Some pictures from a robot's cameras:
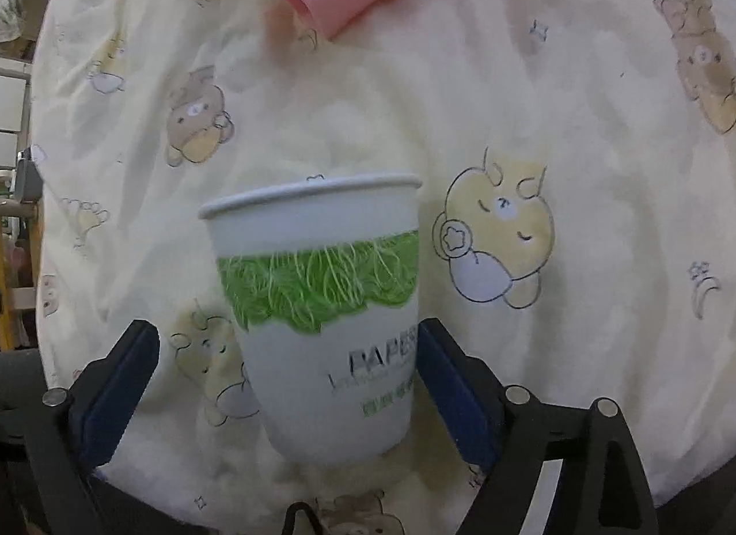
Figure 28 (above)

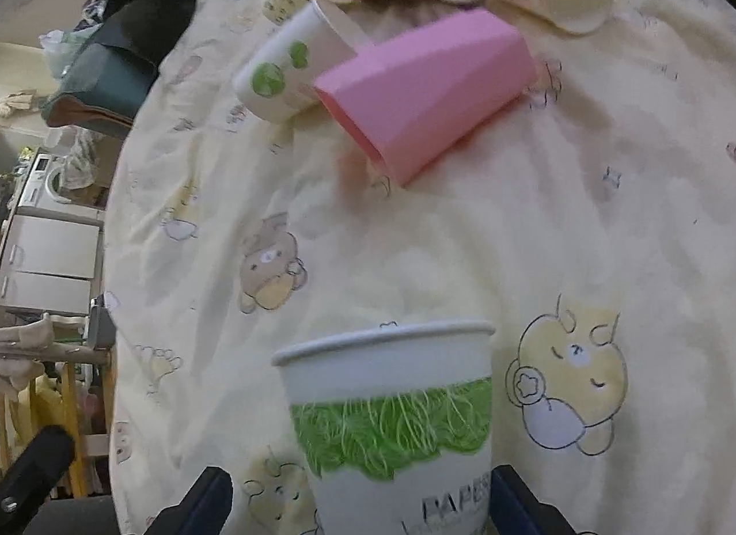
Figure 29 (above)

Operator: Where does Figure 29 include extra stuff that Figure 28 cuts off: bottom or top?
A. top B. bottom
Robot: A
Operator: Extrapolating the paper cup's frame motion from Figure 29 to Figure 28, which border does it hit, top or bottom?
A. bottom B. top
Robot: B
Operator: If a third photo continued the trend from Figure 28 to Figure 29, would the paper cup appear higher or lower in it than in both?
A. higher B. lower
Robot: B
